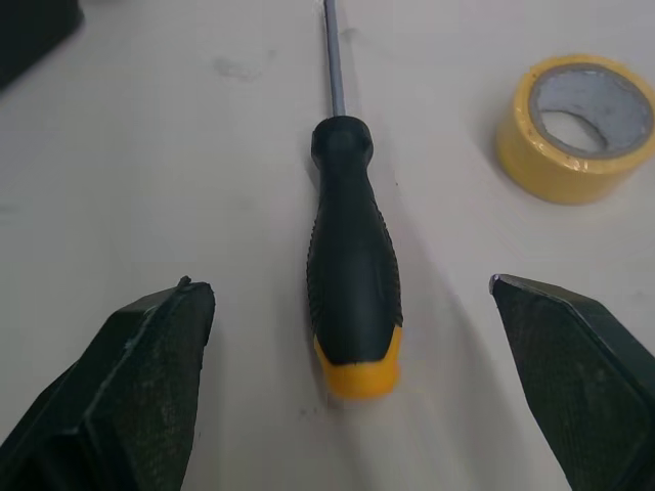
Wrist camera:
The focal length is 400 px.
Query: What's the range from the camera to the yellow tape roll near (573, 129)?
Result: 13.9 centimeters
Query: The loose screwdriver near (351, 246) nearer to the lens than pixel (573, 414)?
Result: no
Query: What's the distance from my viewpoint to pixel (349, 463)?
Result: 9.9 centimeters
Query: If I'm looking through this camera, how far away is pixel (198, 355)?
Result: 8.7 centimeters
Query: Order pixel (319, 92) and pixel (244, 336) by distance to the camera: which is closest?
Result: pixel (244, 336)
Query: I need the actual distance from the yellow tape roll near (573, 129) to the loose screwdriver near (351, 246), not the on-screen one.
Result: 9.7 centimeters
